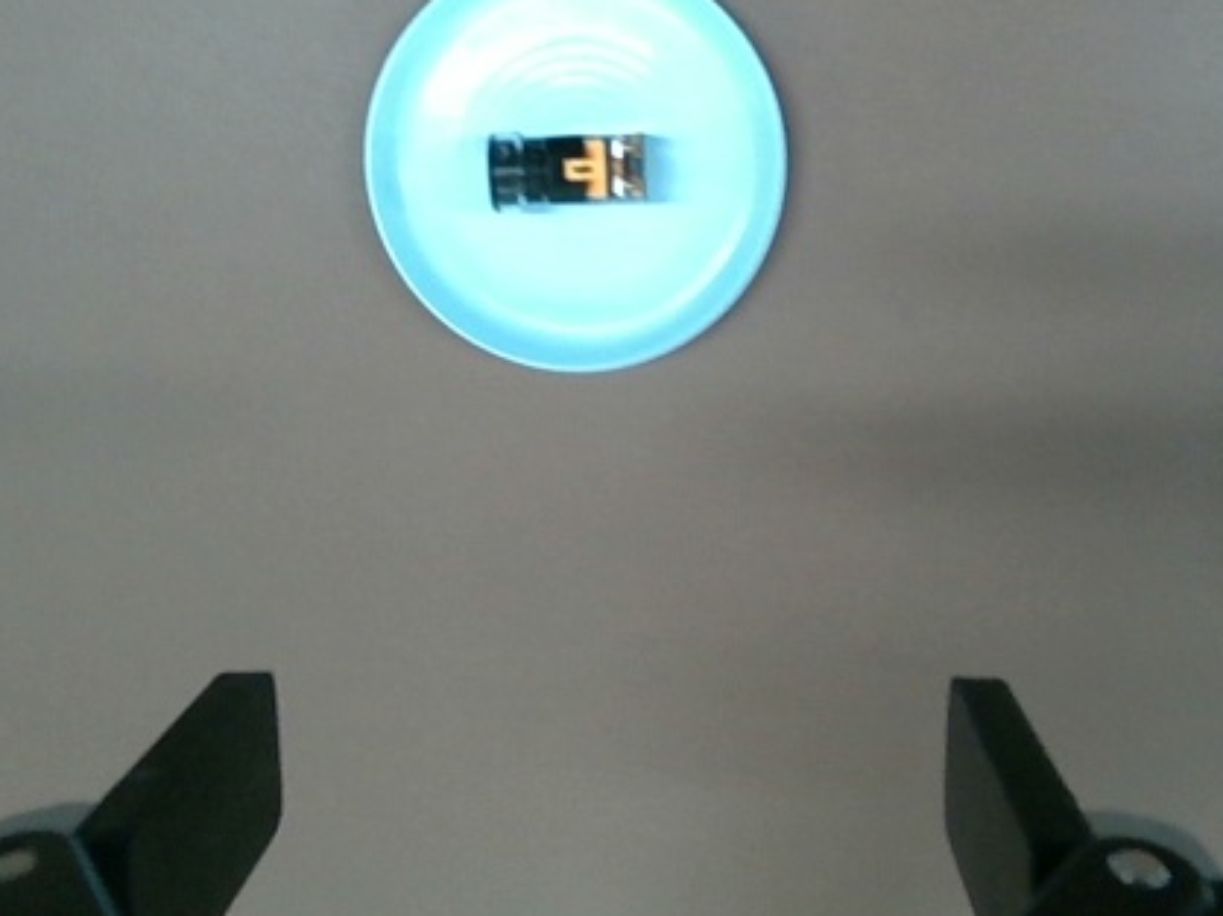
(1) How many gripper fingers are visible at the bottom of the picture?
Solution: There are two gripper fingers visible.
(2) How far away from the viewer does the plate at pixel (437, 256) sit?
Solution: 51.9 cm.
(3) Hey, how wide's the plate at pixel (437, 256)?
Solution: 18.7 cm.
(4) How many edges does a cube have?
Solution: A cube has twelve edges.
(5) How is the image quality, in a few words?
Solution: Slightly blurry, with bright glare in places.
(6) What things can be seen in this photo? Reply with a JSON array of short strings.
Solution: ["light blue plate", "small black and orange object", "grey surface", "two dark gripper fingers"]
